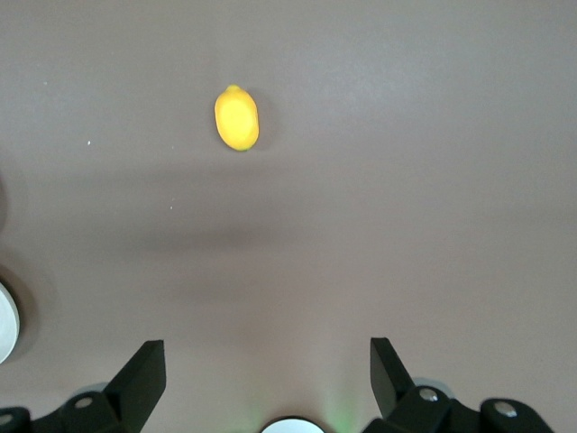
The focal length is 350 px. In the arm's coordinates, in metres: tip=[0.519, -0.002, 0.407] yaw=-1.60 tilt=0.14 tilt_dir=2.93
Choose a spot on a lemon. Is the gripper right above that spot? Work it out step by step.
Lemon: pixel (235, 107)
Spot straight below the gripper: (288, 190)
Error right in the picture ≈ -0.069 m
Error up in the picture ≈ 0.125 m
Picture right, in the arm's axes = (cos(yaw), sin(yaw)) = (cos(-1.60), sin(-1.60)) = (-0.029, -1.000)
Picture up, in the arm's axes = (-sin(yaw), cos(yaw)) = (1.000, -0.029)
Move = error right × picture right + error up × picture up = -0.069 × (-0.029, -1.000) + 0.125 × (1.000, -0.029) = (0.127, 0.065) m
Goal = tip + move = (0.519, -0.002) + (0.127, 0.065) = (0.646, 0.063) m
Length of the move = √(0.127² + 0.065²) = 0.143 m
Lined up (within 0.02 m)? 0.143 ≥ 0.02, so no
